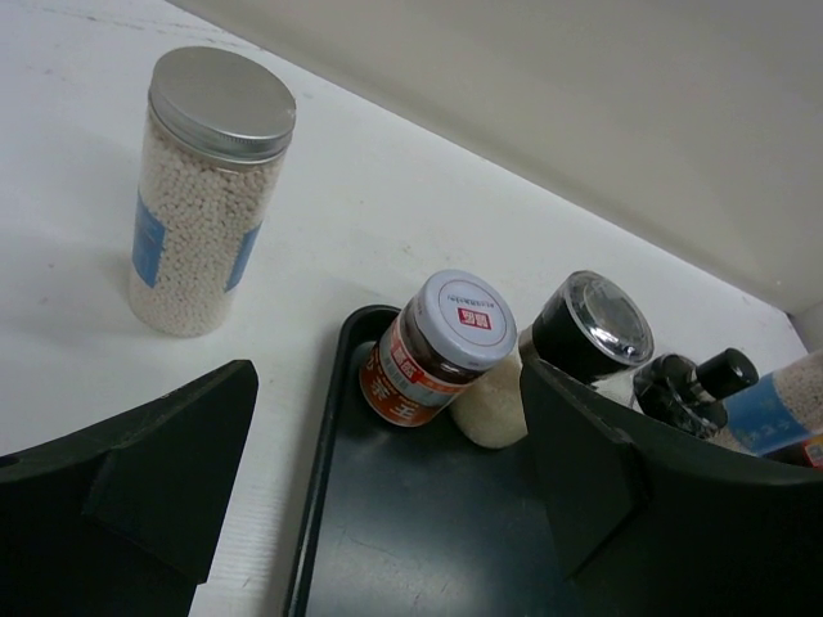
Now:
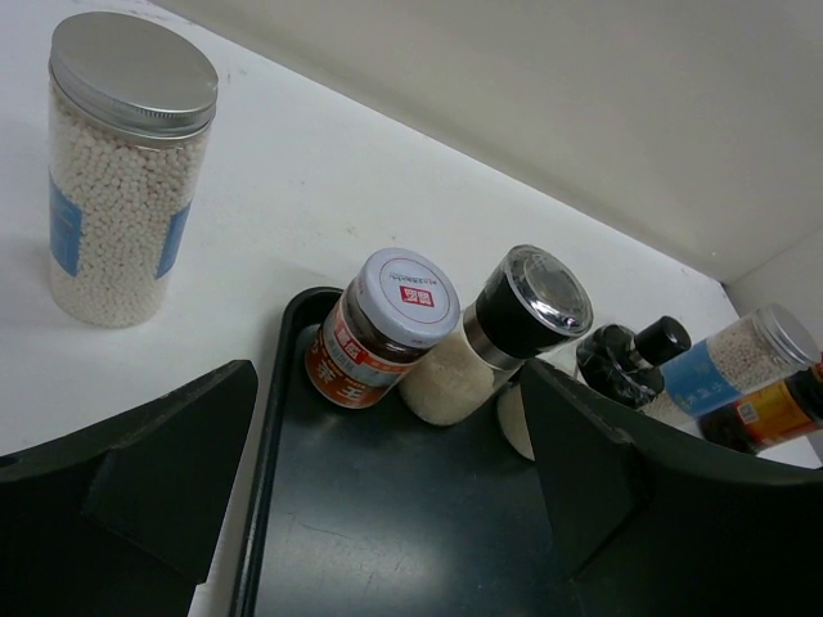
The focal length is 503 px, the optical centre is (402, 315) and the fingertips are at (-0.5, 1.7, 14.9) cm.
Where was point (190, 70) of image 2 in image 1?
[273, 99]
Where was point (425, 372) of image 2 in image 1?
[477, 393]
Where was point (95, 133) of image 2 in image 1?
[184, 156]
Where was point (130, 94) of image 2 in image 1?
[218, 122]
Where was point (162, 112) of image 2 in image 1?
[245, 138]
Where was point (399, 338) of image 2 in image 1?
[455, 359]
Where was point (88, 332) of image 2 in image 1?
[158, 340]
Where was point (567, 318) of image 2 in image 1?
[627, 346]
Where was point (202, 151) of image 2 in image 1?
[277, 173]
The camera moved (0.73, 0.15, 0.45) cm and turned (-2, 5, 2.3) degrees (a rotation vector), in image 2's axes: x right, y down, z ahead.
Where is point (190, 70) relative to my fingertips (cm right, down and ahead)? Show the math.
Same point in image 1: (273, 99)
Lens distortion: small
With the camera's turn undone = (273, 99) rotated by (2, -5, -2.3) degrees = (213, 78)
Parallax in x = 213 − 190 = 23 px
Pixels from centre = 213 − 402 = -189 px
Depth = (focal length × move right − pixels from centre × move ahead) ÷ parallax = (503 × 0.73 − (-189) × 0.45) ÷ 23 = (367.19 − (-85.05)) ÷ 23 = 452.24 ÷ 23 = 19.7 cm
Right of the camera = (x − centre x) × depth ÷ focal length = (190 − 402) × 19.7 ÷ 503 = -8.3 cm
Down from the camera = (y − centre y) × depth ÷ focal length = (70 − 315) × 19.7 ÷ 503 = -9.6 cm
From the fingertips = (right, down, depth) − fingertips = (-8.3, -9.6, 19.7) − (-0.5, 1.7, 14.9) = (-7.8, -11.3, 4.8) cm
Would the fingertips close on that exact spot? no
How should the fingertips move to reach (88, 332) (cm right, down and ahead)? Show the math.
Same point in image 1: (158, 340)
Lens distortion: small, but there's too little parallax to triangulate reliably
Depth by eye ≈ 27.2 cm
Right of the camera ≈ -17.2 cm
Down from the camera ≈ 0.9 cm
From the fingertips = (right, down, depth) − fingertips = (-17.2, 0.9, 27.2) − (-0.5, 1.7, 14.9) = (-16.7, -0.8, 12.3) cm
Would the fingertips close on that exact spot? no
